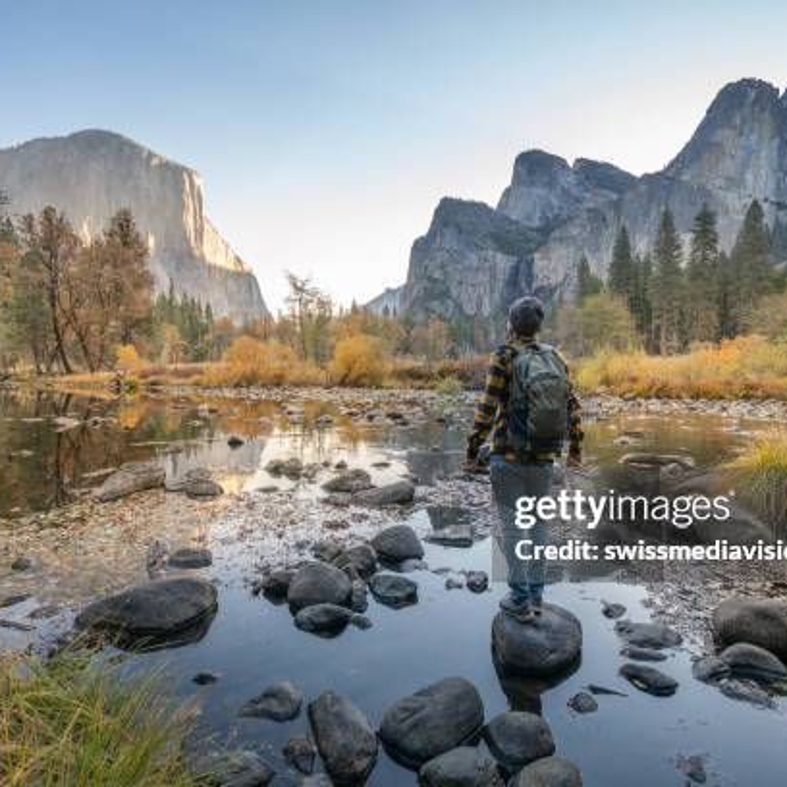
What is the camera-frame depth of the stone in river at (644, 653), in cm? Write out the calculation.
Edges: (620, 650), (667, 657)
Actual size across the view: about 37.0 cm
Size in pixels = sqrt((667 - 620)^2 + (657 - 650)^2) = 48 px
Focal length: about 570 px
Distance = focal length * actual size / size in pixels = 570 * 37.0 / 48 = 439.4 cm
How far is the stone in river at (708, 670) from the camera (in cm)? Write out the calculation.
Edges: (691, 668), (729, 668)
Actual size across the view: about 27.2 cm
Size in pixels = 729 - 691 = 38 px
Distance = focal length * actual size / size in pixels = 570 * 27.2 / 38 = 408.0 cm
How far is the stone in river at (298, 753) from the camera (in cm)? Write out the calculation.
Edges: (303, 736), (303, 774)
Actual size across the view: about 22.0 cm
Size in pixels = 774 - 736 = 38 px
Distance = focal length * actual size / size in pixels = 570 * 22.0 / 38 = 330.0 cm
